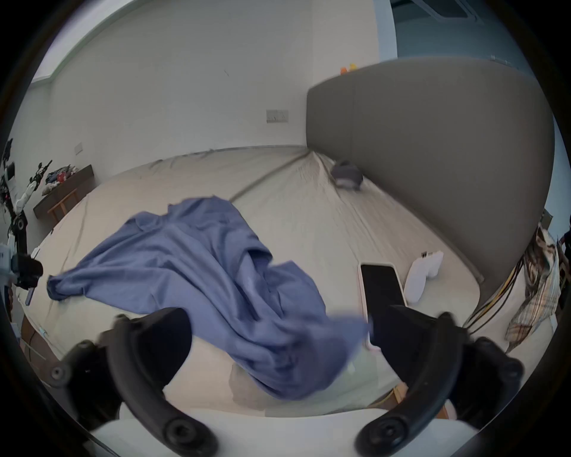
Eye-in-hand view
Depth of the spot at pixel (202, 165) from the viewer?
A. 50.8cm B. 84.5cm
B
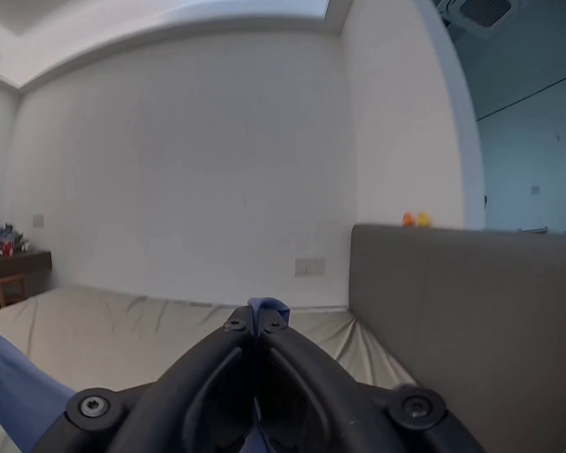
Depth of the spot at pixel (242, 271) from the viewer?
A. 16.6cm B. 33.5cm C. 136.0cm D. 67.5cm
C
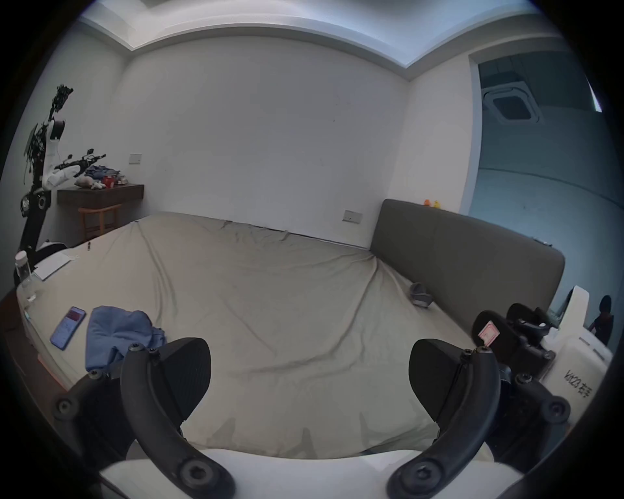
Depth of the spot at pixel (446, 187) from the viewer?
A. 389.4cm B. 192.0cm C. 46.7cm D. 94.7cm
D
